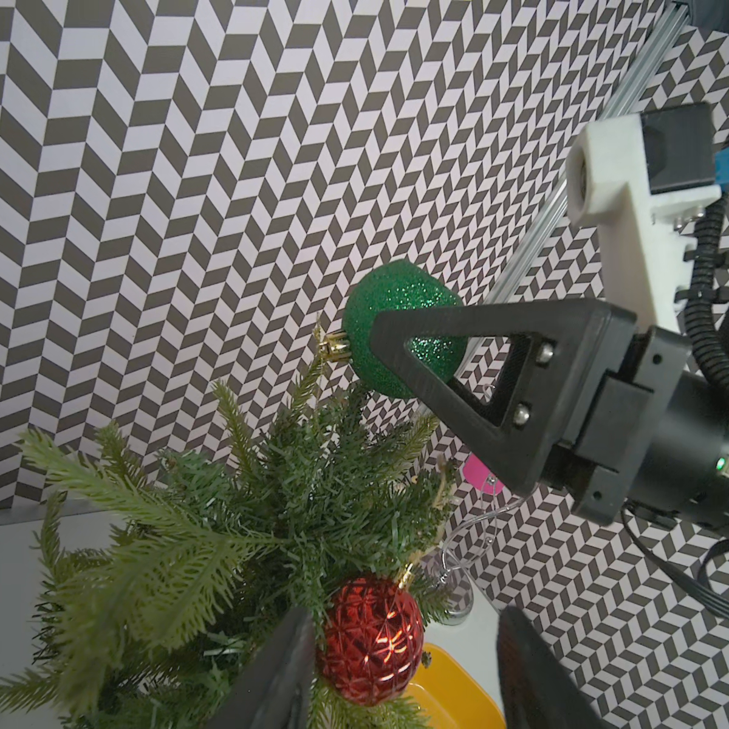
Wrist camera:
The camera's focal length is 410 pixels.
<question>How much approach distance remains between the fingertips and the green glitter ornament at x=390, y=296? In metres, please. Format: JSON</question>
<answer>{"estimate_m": 0.101}</answer>
